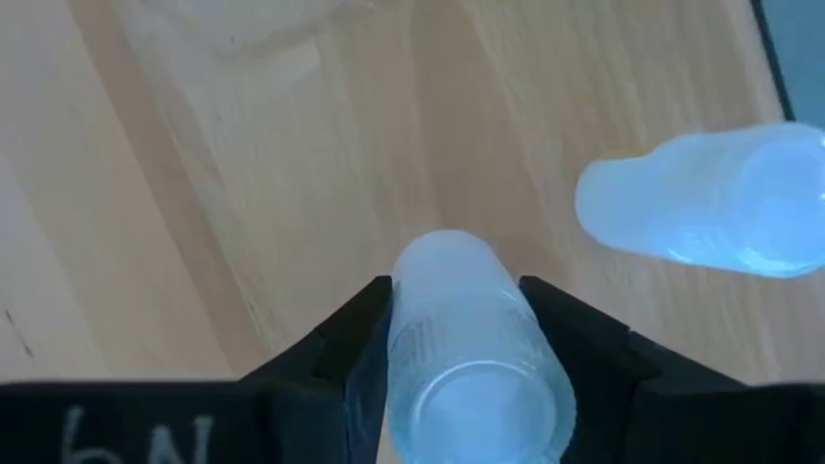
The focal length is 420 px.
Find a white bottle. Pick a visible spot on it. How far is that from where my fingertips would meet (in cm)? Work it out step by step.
Where the fingertips would meet: at (452, 298), depth ≈ 10.9 cm
White bottle: at (712, 204), depth ≈ 8.7 cm
Ahead = object depth - fingertip depth = 8.7 - 10.9 = -2.2 cm
Right of the fingertips ≈ 5.3 cm
Down from the fingertips ≈ -2.3 cm
Total distance = √(ahead² + right² + down²) = √((-2.2)² + 5.3² + (-2.3)²) = 6.2 cm
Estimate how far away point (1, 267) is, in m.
0.17
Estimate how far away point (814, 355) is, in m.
0.15
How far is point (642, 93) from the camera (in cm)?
13.7
